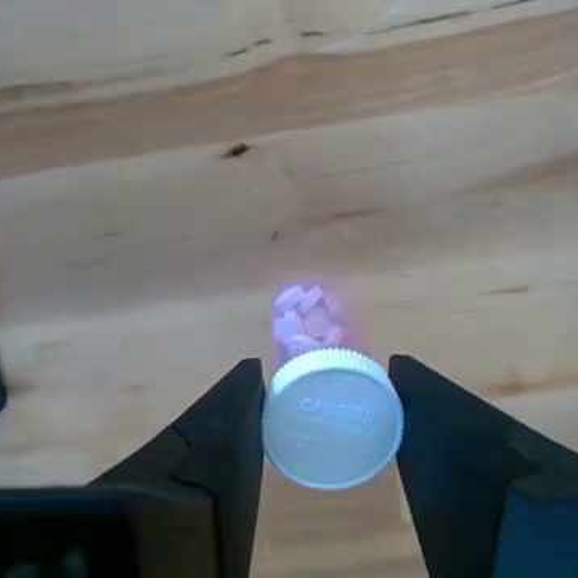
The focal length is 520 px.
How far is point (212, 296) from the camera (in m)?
0.162
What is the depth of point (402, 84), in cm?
14.4
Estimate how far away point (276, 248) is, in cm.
15.8
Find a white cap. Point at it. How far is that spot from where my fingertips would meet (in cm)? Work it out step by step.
Where the fingertips would meet: pixel (333, 378), depth ≈ 10.9 cm
White cap: pixel (333, 410), depth ≈ 9.1 cm
Forward = object depth - fingertip depth = 9.1 - 10.9 = -1.8 cm
Right of the fingertips ≈ -0.2 cm
Down from the fingertips ≈ 0.3 cm
Total distance = √(forward² + right² + down²) = √((-1.8)² + (-0.2)² + 0.3²) = 1.8 cm
